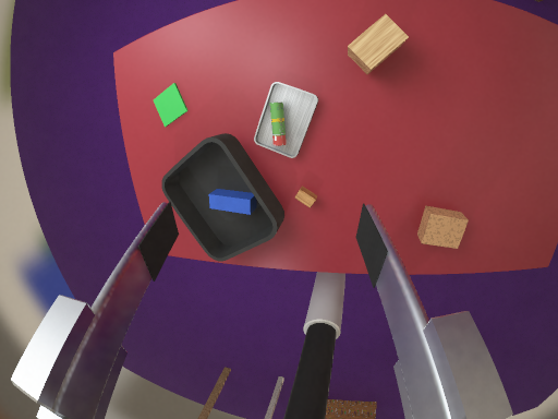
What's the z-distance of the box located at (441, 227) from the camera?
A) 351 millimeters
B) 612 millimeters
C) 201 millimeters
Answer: A
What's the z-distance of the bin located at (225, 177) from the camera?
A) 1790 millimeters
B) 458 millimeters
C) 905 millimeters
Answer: B
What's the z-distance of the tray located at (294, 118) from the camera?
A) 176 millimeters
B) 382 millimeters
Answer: B
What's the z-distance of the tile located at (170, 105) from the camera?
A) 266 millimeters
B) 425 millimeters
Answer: B
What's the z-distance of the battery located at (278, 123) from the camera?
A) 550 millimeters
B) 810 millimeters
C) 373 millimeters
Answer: C
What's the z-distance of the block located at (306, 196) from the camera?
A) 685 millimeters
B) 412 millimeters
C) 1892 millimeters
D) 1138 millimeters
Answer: B
